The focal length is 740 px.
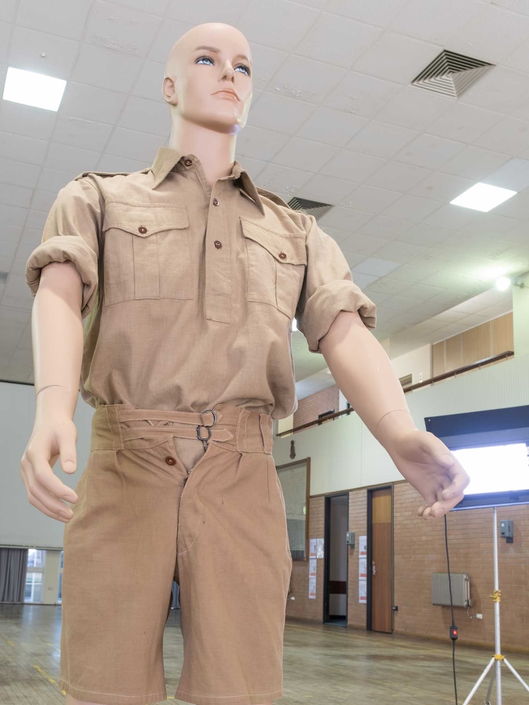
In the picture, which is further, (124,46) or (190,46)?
(124,46)

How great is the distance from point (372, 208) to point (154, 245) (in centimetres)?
794

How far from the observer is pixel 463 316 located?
41.6ft

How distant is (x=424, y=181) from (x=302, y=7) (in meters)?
2.98

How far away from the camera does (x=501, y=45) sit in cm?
598

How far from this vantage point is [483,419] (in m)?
4.36

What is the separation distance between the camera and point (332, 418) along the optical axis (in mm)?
14648

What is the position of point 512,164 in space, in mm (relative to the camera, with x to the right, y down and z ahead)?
(2594, -1962, 7730)

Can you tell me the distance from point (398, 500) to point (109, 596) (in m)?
11.4

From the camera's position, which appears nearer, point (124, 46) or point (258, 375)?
point (258, 375)

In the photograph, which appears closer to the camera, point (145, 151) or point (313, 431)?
point (145, 151)

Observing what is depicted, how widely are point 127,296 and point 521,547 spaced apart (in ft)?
30.7

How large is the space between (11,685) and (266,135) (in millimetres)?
5288

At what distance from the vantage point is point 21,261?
34.5ft

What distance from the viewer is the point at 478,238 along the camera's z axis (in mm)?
9523

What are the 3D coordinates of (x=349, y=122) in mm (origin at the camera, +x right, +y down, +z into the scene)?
(812, -2199, 7070)

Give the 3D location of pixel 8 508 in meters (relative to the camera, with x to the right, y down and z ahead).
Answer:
(-5.41, 3.32, 15.67)

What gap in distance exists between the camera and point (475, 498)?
4488 mm

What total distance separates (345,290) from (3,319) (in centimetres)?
1264

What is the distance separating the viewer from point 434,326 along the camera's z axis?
1315 centimetres

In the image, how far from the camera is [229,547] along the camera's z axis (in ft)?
3.49

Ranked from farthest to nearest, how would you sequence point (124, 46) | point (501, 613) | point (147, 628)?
point (501, 613) → point (124, 46) → point (147, 628)

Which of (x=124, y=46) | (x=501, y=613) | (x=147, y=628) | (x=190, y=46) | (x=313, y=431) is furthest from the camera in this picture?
(x=313, y=431)
